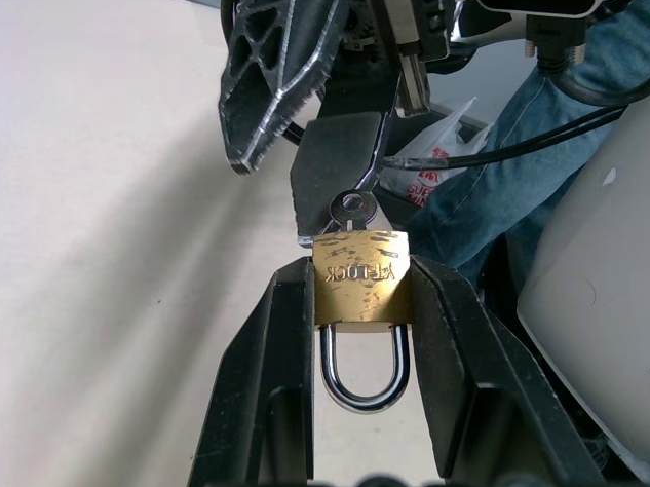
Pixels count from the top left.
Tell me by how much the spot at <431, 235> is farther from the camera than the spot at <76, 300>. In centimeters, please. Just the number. 45.7
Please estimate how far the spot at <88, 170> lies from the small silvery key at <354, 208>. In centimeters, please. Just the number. 23.0
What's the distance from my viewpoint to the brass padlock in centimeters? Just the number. 8.9
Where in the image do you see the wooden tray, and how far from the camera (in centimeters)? not in frame
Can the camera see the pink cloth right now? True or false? false
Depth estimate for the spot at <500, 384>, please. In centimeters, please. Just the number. 6.0
